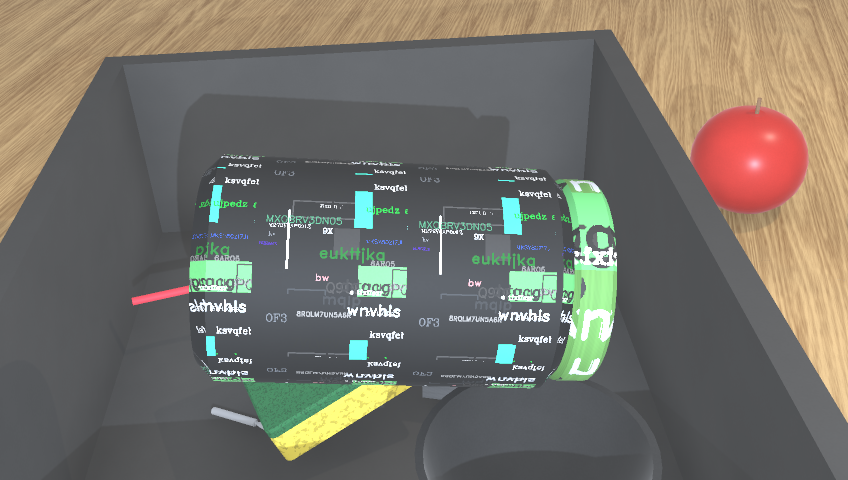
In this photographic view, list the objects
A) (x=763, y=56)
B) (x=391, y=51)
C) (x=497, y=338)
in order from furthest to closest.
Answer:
(x=763, y=56) > (x=391, y=51) > (x=497, y=338)

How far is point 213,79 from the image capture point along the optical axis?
53.8cm

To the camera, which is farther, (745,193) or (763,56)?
(763,56)

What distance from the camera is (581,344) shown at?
0.317 metres

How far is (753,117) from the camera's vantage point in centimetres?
56.6

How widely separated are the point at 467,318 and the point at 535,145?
0.290 meters

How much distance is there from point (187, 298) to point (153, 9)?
50.9 cm

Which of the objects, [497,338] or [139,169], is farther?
[139,169]

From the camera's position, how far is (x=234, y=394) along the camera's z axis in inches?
18.52

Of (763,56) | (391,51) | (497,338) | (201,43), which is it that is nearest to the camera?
(497,338)

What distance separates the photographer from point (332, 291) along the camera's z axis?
11.76 inches

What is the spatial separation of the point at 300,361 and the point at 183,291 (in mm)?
190

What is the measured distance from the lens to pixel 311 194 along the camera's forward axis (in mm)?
307

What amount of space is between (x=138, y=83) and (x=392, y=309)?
30.5cm

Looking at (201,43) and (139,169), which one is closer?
(139,169)

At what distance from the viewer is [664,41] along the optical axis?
83.2 cm

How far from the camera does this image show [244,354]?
30.6 cm

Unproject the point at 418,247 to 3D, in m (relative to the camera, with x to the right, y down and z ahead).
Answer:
(-0.002, 0.002, 0.302)

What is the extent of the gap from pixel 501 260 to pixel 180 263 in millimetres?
316

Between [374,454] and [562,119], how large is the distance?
0.246 m

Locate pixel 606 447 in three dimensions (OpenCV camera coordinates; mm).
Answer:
(71, 81, 358)

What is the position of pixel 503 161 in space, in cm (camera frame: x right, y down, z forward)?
(5.0, -5.0, 58.1)

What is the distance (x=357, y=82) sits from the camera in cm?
54.5
